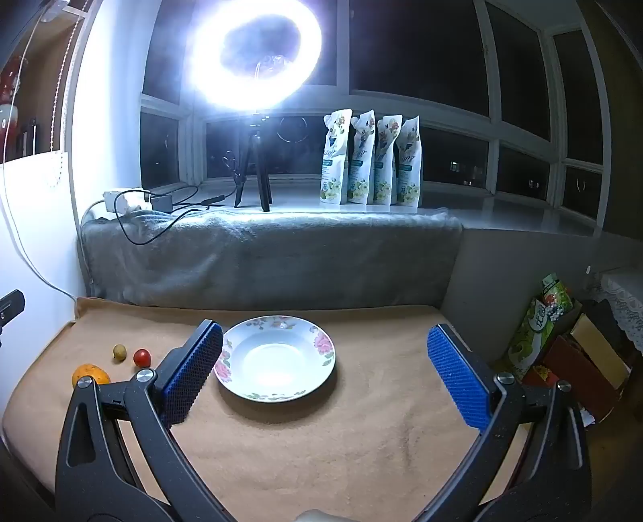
If I'm looking through this camera, how far away is the spot at column 390, row 189, in m? Just the number.
0.551
Give me the range from the camera to the spot at column 507, row 115. Answer in m. Just the number.
0.970
Say how much deeper the spot at column 151, row 146 sits than the spot at column 270, row 243. Answer in m. Just the number.
0.331
Depth reading at the spot at column 409, row 181, in m? Just the number.
0.552
